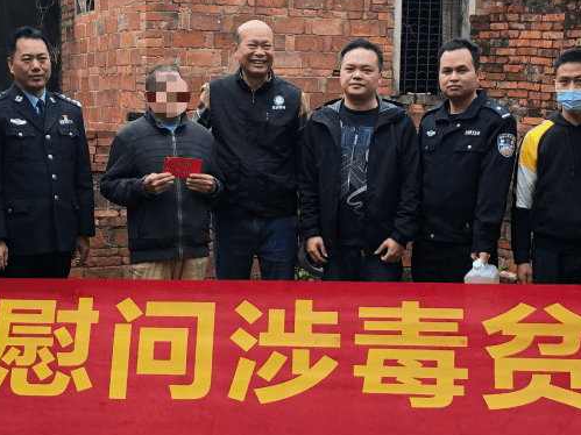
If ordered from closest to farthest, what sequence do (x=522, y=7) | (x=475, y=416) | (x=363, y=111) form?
(x=475, y=416)
(x=363, y=111)
(x=522, y=7)

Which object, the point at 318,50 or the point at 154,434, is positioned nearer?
the point at 154,434

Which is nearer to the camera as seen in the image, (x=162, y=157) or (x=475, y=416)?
(x=475, y=416)

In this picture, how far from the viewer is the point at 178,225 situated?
16.9 ft

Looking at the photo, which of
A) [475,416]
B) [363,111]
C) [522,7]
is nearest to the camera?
[475,416]

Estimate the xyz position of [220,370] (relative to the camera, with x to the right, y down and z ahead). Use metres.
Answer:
(-0.28, 0.62, 4.33)

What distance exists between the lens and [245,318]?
14.4 feet

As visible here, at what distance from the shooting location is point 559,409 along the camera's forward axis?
417 cm

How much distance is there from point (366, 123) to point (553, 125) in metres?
0.85

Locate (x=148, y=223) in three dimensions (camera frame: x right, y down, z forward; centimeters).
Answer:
(-68, 3, 513)

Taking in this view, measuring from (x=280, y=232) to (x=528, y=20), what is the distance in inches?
217

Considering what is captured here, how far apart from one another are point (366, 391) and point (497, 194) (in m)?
1.22

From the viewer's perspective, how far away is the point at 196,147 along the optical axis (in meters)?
5.20

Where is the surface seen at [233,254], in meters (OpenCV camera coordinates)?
(-0.28, 0.18, 5.33)

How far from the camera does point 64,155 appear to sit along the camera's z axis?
506 centimetres

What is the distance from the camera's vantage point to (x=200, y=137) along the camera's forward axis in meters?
5.23

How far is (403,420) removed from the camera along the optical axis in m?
4.21

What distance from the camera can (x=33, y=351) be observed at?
4.42 meters

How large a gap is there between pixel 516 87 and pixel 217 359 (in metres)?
6.47

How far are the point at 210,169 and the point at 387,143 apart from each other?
2.85 feet

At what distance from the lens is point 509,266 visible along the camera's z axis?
346 inches

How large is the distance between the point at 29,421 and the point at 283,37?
6.84 metres

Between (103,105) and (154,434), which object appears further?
(103,105)
